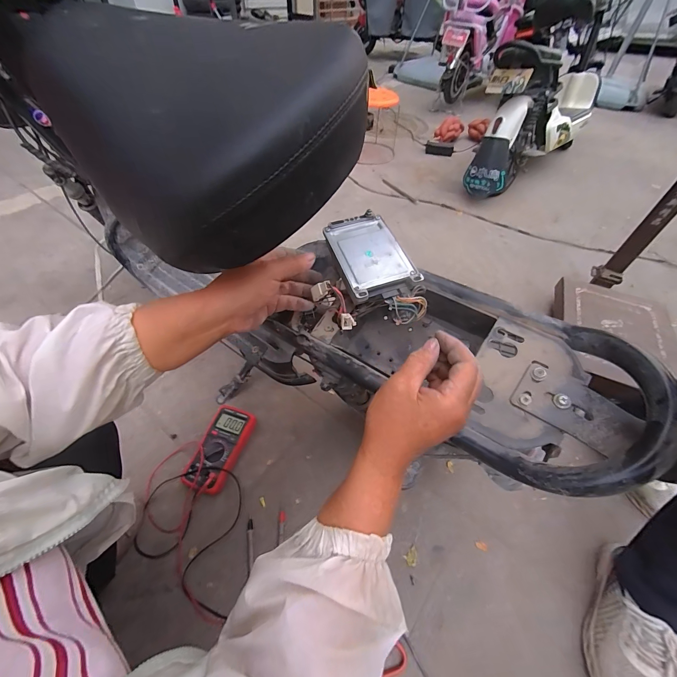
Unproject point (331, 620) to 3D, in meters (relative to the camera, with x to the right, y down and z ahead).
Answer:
(-0.005, 0.196, 0.216)

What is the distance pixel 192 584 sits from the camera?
581mm

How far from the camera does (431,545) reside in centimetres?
63.7

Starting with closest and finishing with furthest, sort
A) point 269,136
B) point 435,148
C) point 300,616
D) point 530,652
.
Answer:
point 269,136 < point 300,616 < point 530,652 < point 435,148

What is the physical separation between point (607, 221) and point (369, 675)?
2034 millimetres

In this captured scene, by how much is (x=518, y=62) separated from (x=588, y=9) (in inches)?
18.63

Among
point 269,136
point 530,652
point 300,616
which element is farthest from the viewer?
point 530,652

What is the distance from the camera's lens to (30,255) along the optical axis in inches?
44.18

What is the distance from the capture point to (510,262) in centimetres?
125.1

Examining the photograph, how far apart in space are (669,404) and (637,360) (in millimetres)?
43

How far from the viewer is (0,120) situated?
0.661 metres

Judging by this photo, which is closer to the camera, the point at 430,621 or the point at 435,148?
the point at 430,621

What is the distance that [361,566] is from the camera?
236mm

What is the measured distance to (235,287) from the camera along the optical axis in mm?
304

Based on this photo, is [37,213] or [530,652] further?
[37,213]

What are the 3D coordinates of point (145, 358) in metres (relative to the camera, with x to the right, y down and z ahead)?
(-0.183, 0.019, 0.295)

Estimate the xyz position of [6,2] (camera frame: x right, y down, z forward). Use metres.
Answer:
(-0.508, -0.515, 0.475)

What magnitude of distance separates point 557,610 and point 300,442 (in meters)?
0.594

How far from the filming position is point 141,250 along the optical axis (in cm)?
79.3

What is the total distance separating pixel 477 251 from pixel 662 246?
82.8 cm

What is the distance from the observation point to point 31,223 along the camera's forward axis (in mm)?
1375

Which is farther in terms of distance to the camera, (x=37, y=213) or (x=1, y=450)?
(x=37, y=213)

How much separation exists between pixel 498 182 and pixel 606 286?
682 mm
